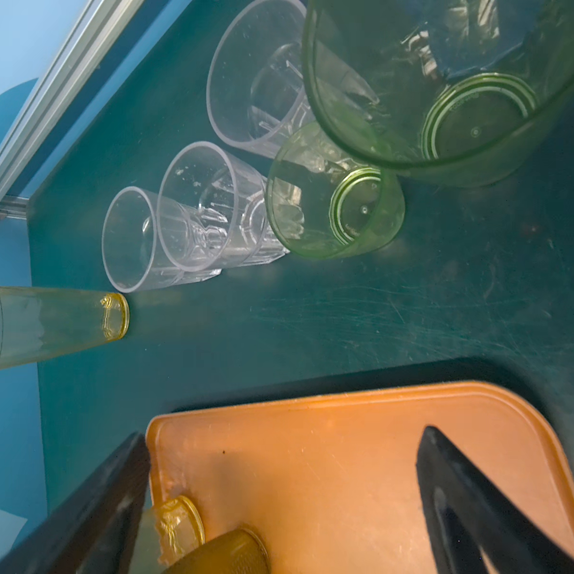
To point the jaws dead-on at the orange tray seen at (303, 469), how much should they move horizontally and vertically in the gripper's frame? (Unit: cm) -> Right 2.5 cm; down 17.0 cm
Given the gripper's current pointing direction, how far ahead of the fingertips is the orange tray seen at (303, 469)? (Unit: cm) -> 10.2 cm
